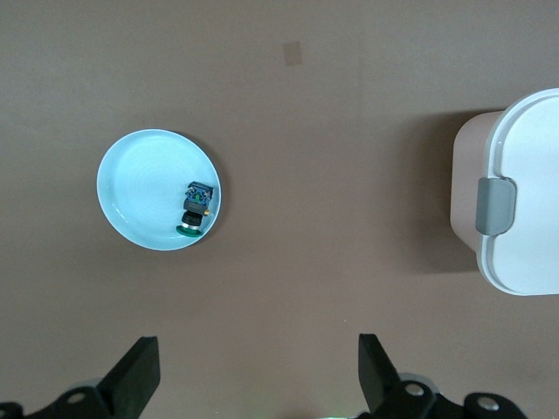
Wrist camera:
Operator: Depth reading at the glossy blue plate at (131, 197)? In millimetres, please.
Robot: About 520 mm
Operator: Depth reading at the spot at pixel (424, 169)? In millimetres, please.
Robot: About 511 mm
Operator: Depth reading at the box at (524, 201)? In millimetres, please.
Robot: About 367 mm
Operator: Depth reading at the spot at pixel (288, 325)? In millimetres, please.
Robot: About 581 mm
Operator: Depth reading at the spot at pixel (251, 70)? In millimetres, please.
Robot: About 473 mm
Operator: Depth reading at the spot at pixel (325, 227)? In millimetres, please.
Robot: About 535 mm
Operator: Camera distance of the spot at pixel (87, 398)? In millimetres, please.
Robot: About 102 mm
